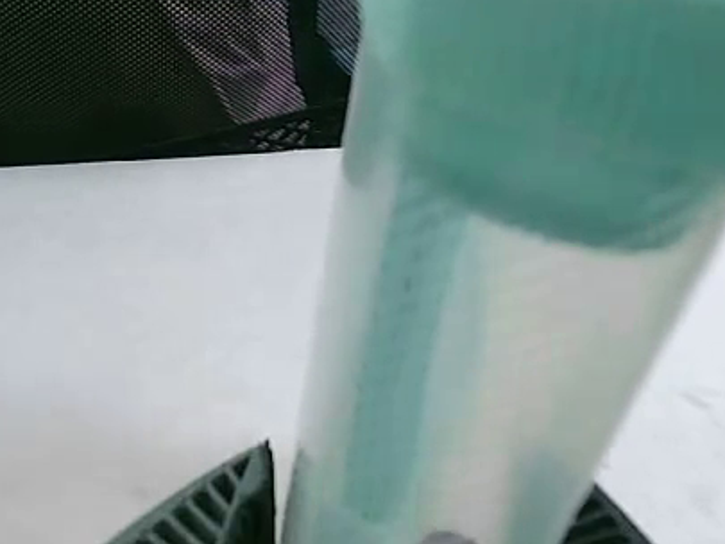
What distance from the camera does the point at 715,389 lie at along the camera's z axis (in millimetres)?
326

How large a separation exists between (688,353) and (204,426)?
202 mm

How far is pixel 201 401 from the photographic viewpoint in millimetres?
272

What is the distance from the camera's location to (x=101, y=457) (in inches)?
9.85

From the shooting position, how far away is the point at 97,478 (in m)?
0.243

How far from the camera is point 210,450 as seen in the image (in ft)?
0.834

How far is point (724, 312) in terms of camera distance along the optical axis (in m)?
0.366

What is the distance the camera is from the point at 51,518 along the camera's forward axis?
230 millimetres

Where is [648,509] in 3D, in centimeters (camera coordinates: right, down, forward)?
(9.5, 7.9, 27.2)

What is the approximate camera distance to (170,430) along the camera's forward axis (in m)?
0.261

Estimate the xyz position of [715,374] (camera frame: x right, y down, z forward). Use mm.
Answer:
(142, 42, 333)

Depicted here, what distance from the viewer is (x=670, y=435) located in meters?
0.304

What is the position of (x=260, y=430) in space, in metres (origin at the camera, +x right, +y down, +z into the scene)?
(-0.034, 0.052, 0.263)
